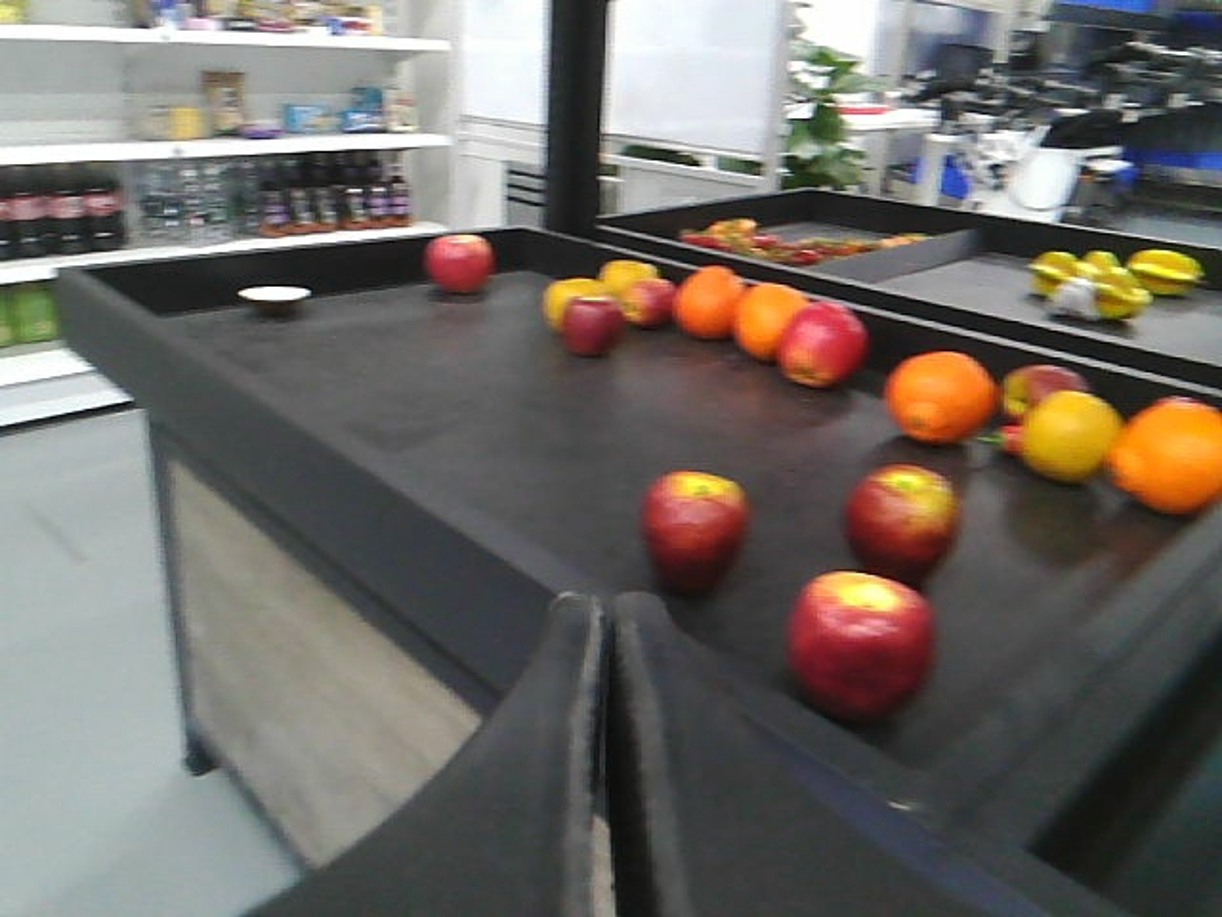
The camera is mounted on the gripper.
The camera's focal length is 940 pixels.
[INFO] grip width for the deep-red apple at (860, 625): 75 mm.
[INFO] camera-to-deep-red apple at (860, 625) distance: 504 mm.
